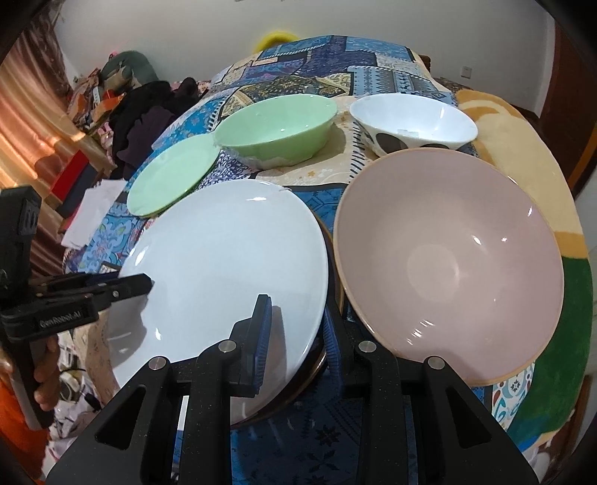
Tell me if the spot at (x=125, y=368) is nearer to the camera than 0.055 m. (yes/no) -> no
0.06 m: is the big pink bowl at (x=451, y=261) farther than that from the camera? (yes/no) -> yes
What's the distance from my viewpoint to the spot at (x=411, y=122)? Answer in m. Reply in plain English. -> Around 0.228 m.
